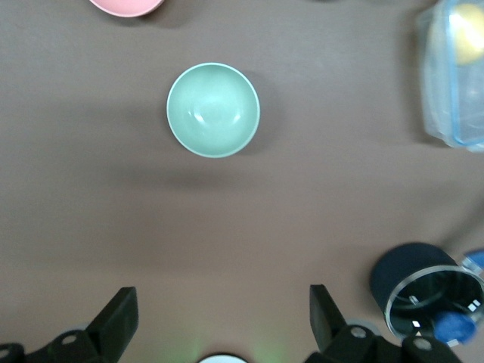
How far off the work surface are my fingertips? around 34.9cm
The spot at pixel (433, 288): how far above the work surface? around 3.8cm
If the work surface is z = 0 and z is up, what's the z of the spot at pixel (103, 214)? around 0.0cm
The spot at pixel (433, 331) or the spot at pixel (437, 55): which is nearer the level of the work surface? the spot at pixel (437, 55)
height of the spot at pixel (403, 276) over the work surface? around 6.8cm
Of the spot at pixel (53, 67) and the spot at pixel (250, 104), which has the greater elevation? the spot at pixel (250, 104)
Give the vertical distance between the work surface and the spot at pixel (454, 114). around 7.0cm
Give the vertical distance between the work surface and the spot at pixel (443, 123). around 5.6cm
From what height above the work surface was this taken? around 48.3cm
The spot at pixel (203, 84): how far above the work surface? around 2.7cm
